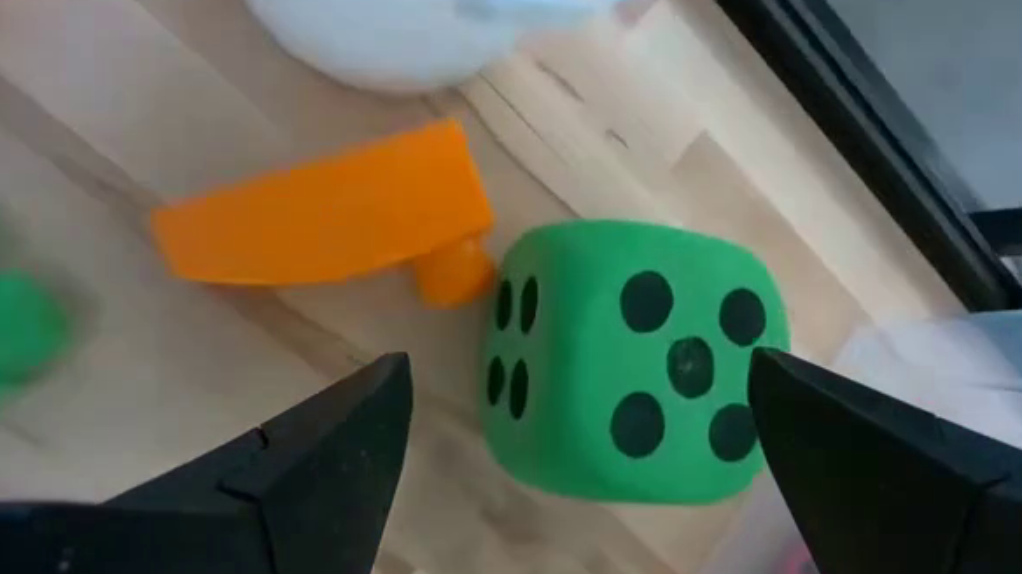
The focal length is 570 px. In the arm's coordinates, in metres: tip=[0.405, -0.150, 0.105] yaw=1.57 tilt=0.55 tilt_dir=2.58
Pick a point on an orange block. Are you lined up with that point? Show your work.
Orange block: at (324, 209)
Where the gripper would land: (498, 365)
Offset right in the image ≈ -0.054 m
Offset up in the image ≈ 0.048 m
Image right, in the arm's axes = (cos(yaw), sin(yaw)) = (cos(1.57), sin(1.57)) = (0.001, 1.000)
Image up, in the arm's axes = (-sin(yaw), cos(yaw)) = (-1.000, 0.001)
Move = offset right · image right + offset up · image up = -0.054 · (0.001, 1.000) + 0.048 · (-1.000, 0.001) = (-0.048, -0.054) m
New position = tip + move = (0.405, -0.150) + (-0.048, -0.054) = (0.357, -0.204) m
Length of the move = √((-0.048)² + (-0.054)²) = 0.072 m
Lined up (within 0.02 m)? 0.072 ≥ 0.02, so no
